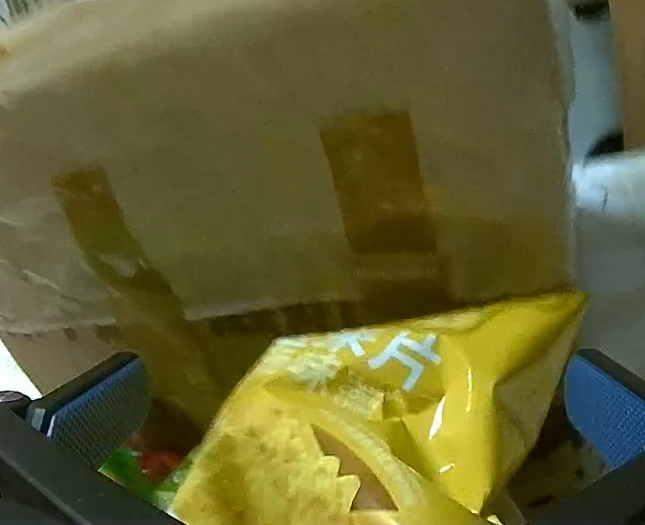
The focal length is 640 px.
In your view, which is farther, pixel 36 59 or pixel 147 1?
pixel 36 59

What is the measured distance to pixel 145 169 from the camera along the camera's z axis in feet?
0.716

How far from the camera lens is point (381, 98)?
0.599ft

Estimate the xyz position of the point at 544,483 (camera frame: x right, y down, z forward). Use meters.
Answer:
(0.089, 0.092, 0.242)

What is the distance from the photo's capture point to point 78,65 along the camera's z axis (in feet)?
0.644

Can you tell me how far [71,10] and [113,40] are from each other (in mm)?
19

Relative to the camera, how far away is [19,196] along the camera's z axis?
0.243 metres

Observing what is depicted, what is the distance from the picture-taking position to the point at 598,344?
312 mm

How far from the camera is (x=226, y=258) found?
234mm

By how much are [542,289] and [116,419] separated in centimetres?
15.1

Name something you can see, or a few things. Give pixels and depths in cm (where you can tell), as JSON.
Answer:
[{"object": "taped cardboard box", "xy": [250, 138], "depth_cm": 20.1}, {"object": "yellow snack bag", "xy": [387, 431]}]

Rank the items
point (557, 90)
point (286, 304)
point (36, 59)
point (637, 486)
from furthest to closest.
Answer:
point (286, 304), point (36, 59), point (557, 90), point (637, 486)

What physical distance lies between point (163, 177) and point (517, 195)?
120 mm

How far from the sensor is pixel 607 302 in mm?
332

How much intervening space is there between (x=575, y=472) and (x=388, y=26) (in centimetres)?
19.6

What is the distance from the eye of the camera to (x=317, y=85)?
184 millimetres

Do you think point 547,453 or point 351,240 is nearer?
point 351,240

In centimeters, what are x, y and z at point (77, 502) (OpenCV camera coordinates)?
(-2.8, 2.8, 6.7)
